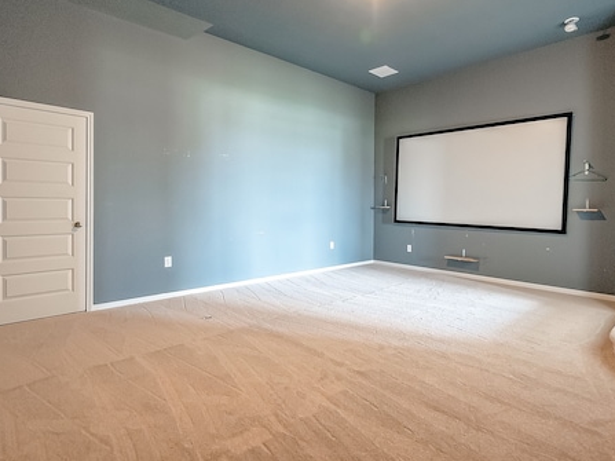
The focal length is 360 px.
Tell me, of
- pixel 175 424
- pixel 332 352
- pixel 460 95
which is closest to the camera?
pixel 175 424

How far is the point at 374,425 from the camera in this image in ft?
5.99

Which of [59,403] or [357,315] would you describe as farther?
[357,315]

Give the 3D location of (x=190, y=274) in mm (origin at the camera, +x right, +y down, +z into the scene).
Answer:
(-1358, 502, 4468)

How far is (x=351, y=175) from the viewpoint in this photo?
6143 millimetres

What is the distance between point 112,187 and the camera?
388 cm

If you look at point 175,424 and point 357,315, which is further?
point 357,315

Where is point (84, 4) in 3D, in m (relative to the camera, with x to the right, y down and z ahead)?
(-2.13, -2.19, 3.56)

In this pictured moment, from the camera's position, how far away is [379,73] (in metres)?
5.34

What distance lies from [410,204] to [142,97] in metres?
4.08

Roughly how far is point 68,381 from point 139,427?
2.61 feet

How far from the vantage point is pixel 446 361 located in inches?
98.2

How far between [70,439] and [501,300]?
3.87m

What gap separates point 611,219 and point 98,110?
5.62m

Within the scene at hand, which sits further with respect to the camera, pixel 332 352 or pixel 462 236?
pixel 462 236

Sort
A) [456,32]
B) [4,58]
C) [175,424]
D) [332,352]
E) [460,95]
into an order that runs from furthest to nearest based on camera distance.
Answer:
[460,95] > [456,32] > [4,58] > [332,352] > [175,424]

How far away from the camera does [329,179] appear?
5.84 metres

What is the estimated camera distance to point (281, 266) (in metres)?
5.31

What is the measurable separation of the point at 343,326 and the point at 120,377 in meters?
1.68

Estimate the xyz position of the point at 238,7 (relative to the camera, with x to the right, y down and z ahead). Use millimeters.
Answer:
(-689, -2286, 3644)

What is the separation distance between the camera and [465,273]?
5.18 m

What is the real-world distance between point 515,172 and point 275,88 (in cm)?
345

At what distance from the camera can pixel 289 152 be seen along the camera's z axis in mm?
5271
